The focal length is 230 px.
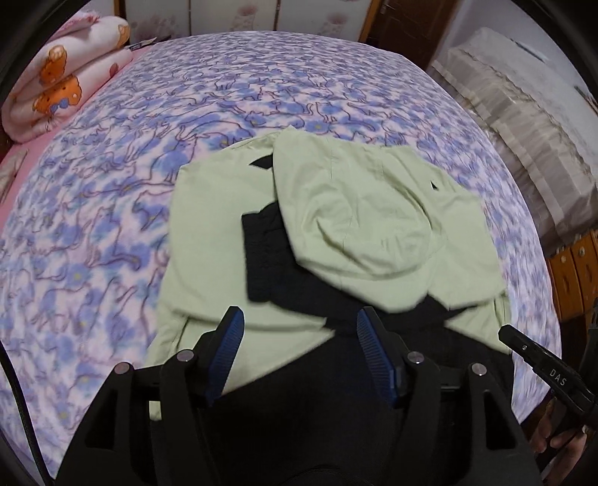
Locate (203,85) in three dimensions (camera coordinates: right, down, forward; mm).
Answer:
(-247, -438, 443)

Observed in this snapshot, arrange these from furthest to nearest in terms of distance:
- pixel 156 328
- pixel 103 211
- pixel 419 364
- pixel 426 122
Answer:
1. pixel 426 122
2. pixel 103 211
3. pixel 156 328
4. pixel 419 364

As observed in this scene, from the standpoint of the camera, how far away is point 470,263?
30.0 cm

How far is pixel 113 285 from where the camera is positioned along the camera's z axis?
0.23 meters

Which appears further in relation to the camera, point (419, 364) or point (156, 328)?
point (156, 328)

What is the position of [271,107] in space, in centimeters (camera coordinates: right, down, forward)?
(-5.4, -30.1, 40.5)

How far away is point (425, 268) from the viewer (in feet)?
0.96

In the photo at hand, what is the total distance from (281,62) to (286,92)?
0.27 m

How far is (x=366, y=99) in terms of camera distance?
485mm

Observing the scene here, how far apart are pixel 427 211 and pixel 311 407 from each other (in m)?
0.33

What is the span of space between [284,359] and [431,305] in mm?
199

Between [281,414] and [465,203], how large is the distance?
0.46m

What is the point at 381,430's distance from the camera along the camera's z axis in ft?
0.63

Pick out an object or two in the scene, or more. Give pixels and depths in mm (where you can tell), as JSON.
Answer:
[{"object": "green jacket", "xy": [336, 224], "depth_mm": 292}, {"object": "rolled pink bear blanket", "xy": [64, 75]}]

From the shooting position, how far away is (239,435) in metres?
0.18

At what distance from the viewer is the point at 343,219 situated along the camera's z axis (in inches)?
11.76

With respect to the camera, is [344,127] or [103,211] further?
[344,127]

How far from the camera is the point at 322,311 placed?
240mm
